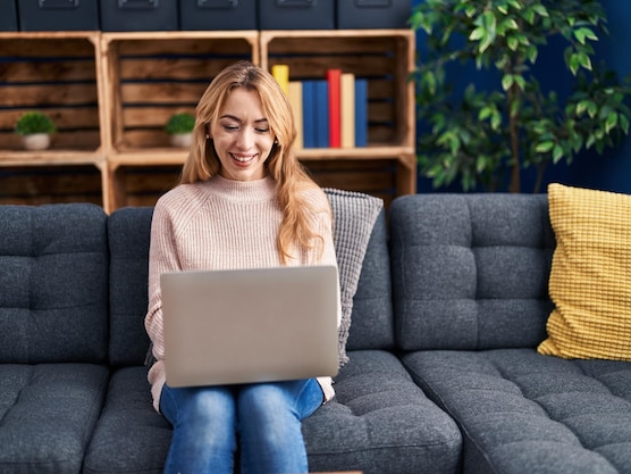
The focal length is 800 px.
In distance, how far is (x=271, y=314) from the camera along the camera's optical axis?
1.35 meters

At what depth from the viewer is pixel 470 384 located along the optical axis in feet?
5.66

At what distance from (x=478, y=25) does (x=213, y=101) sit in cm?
118

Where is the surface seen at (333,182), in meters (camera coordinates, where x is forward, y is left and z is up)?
(3.42, -0.07, 0.23)

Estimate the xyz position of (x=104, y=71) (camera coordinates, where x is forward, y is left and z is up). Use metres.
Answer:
(2.86, 0.75, 0.59)

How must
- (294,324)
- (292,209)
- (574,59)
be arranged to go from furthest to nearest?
(574,59) > (292,209) > (294,324)

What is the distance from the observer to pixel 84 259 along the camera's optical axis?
6.32 feet

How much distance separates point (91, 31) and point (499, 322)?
5.74ft

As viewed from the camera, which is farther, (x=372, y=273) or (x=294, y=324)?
(x=372, y=273)

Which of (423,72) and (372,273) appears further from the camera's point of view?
(423,72)

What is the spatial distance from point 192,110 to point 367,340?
5.20ft

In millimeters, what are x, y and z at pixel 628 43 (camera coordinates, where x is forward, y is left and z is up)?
(2762, -1071, 661)

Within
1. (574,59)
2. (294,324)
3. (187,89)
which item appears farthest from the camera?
(187,89)

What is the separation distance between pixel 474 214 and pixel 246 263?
0.65 metres

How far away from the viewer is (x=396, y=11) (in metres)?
2.88

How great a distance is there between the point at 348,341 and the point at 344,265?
0.21 meters

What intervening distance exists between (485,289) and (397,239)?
250mm

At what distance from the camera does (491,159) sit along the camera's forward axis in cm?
292

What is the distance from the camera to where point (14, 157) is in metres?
2.87

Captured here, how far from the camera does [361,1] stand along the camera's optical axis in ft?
9.37

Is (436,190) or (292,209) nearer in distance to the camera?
(292,209)

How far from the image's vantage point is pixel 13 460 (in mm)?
1434

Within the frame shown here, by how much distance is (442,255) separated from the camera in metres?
1.99
